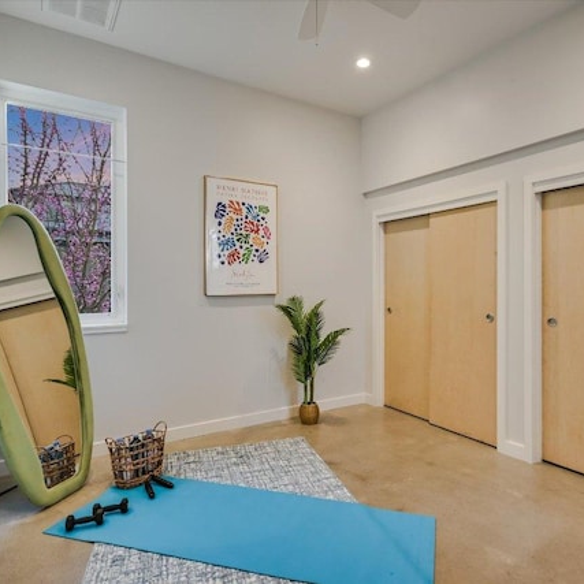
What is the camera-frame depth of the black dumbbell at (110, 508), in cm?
220.9
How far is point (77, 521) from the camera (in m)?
2.080
